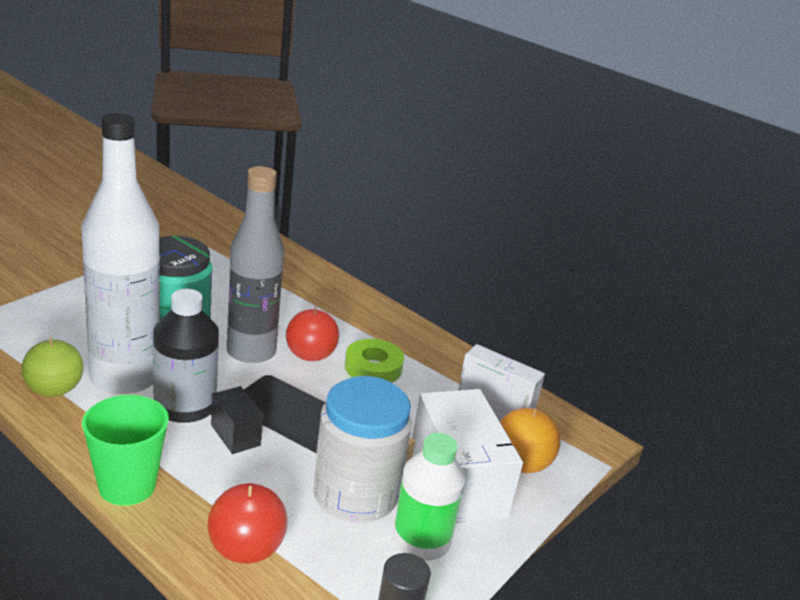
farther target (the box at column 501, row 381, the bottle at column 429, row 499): The box
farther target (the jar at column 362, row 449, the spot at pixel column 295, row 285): The spot at pixel column 295, row 285
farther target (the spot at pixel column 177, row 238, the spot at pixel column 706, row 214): The spot at pixel column 706, row 214
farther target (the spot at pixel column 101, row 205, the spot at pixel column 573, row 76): The spot at pixel column 573, row 76
